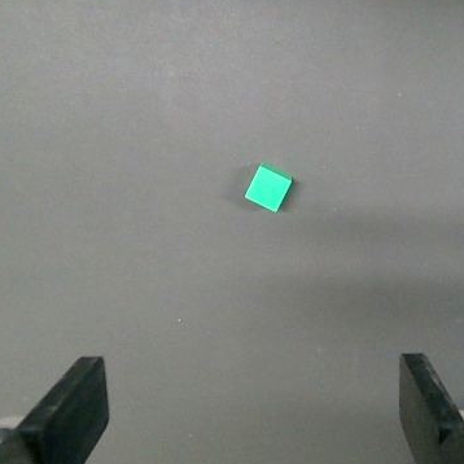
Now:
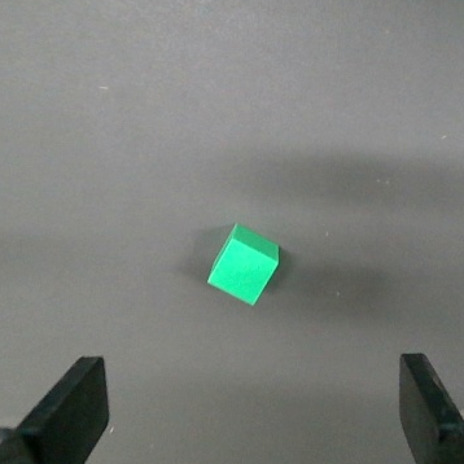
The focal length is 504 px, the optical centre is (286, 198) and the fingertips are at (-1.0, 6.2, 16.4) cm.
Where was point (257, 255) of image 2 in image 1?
[277, 179]
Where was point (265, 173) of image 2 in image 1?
[278, 125]
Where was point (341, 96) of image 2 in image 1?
[328, 71]
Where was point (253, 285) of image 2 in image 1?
[275, 198]
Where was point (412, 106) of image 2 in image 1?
[377, 75]
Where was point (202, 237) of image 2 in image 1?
[239, 173]
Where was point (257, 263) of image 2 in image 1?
[277, 184]
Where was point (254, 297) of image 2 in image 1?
[277, 205]
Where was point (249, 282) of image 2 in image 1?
[272, 196]
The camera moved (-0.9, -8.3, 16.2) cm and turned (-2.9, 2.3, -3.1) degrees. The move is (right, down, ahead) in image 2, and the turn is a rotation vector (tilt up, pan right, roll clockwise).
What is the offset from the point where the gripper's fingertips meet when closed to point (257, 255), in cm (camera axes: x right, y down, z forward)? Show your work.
In image 1: (277, 179)
Lens distortion: small
Without the rotation = (277, 179) rotated by (2.9, -2.3, 3.1) degrees = (258, 152)
Parallax in y = 152 - 255 = -103 px
Pixels from centre = 152 - 198 = -46 px
Depth = (focal length × move down - pixels from centre × move ahead) / parallax = (504 × (-8.3) - (-46) × 16.2) / (-103) = (-4183.2 - (-745.2)) / (-103) = -3438 / (-103) = 33.4 cm
Right of the camera = (x - centre x) × depth / focal length = (257 - 286) × 33.4 / 504 = -1.9 cm
Down from the camera = (y - centre y) × depth / focal length = (255 - 198) × 33.4 / 504 = 3.8 cm
Offset = (right, down, depth) - fingertips = (-1.9, 3.8, 33.4) - (-1.0, 6.2, 16.4) = (-0.9, -2.4, 17.0) cm
Between the fingers? no
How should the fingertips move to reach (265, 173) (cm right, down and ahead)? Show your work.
In image 1: (278, 125)
Lens distortion: small
Without the rotation = (278, 125) rotated by (2.9, -2.3, 3.1) degrees = (262, 98)
Parallax in y = 98 - 173 = -75 px
Pixels from centre = 98 - 198 = -100 px
Depth = (focal length × move down - pixels from centre × move ahead) / parallax = (504 × (-8.3) - (-100) × 16.2) / (-75) = (-4183.2 - (-1620)) / (-75) = -2563.2 / (-75) = 34.2 cm
Right of the camera = (x - centre x) × depth / focal length = (265 - 286) × 34.2 / 504 = -1.4 cm
Down from the camera = (y - centre y) × depth / focal length = (173 - 198) × 34.2 / 504 = -1.7 cm
Offset = (right, down, depth) - fingertips = (-1.4, -1.7, 34.2) - (-1.0, 6.2, 16.4) = (-0.4, -7.9, 17.8) cm
Between the fingers? no
